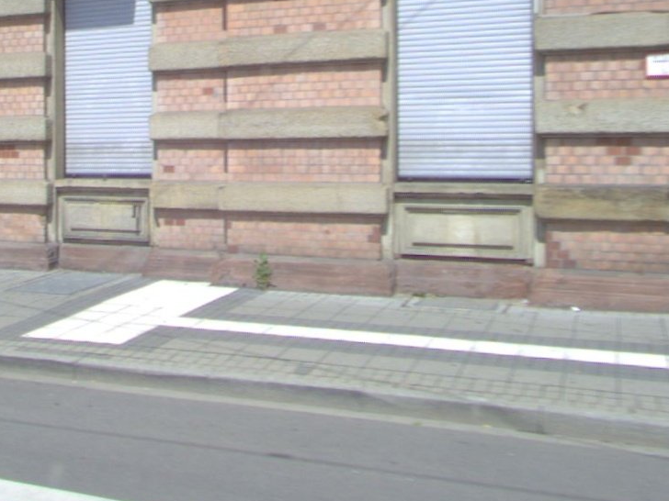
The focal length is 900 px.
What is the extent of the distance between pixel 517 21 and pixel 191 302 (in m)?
3.73

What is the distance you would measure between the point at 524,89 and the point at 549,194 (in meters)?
0.96

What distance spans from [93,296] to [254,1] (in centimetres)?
309

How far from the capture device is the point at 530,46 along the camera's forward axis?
26.6 ft

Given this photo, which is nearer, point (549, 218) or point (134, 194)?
point (549, 218)

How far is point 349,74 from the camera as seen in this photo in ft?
27.2

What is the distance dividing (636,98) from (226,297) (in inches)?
149

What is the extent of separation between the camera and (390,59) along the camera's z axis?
8.25 metres

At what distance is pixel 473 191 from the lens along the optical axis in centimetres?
817

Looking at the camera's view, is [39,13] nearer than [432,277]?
No

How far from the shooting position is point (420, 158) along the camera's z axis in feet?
27.8

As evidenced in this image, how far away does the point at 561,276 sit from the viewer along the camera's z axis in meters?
7.94

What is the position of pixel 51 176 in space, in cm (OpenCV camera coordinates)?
(-310, -76, 955)

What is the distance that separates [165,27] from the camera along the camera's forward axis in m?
8.96

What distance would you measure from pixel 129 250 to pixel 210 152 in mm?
1404

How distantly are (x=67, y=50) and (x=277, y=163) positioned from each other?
2.88 metres

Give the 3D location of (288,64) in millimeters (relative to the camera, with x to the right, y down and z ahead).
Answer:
(-438, -1676, 8394)

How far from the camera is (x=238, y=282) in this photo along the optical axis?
8694mm

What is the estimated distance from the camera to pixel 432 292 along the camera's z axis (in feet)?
27.4

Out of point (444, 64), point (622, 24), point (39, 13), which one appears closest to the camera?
point (622, 24)

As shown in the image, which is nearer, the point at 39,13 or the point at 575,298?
the point at 575,298

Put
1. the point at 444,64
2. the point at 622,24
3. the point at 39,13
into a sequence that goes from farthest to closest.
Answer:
the point at 39,13 > the point at 444,64 > the point at 622,24

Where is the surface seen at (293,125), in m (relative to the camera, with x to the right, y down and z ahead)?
(-0.39, -1.12, 8.41)
